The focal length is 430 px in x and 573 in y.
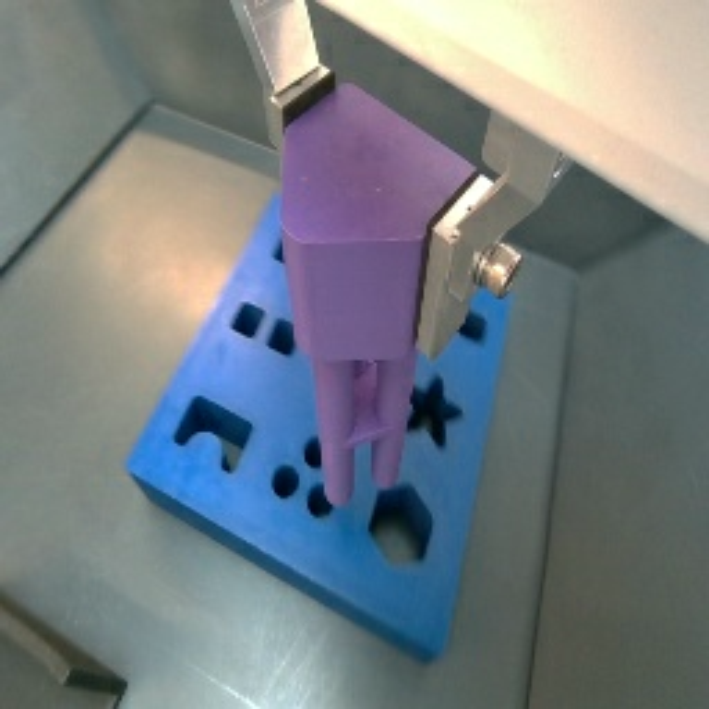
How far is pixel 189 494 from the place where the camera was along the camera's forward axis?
0.290 metres

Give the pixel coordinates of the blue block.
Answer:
(250, 458)

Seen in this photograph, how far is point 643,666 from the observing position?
0.243 metres

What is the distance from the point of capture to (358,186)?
0.130 m

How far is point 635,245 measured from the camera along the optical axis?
39.0cm

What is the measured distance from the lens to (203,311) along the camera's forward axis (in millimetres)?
417

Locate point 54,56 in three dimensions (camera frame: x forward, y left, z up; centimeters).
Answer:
(47.1, 32.2, 24.6)

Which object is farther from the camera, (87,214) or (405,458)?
(87,214)

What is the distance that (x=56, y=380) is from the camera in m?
0.380

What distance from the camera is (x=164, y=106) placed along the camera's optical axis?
0.549 m

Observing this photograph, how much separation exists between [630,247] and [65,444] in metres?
0.514

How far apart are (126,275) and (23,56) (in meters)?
0.209

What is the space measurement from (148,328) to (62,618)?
19.1cm

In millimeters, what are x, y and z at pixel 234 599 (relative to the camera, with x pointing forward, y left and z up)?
(310, 81, -133)

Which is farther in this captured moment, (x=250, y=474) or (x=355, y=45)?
(x=355, y=45)

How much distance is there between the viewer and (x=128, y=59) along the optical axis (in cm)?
52.8

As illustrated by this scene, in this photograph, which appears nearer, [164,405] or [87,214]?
[164,405]

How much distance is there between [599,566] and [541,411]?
11.6cm
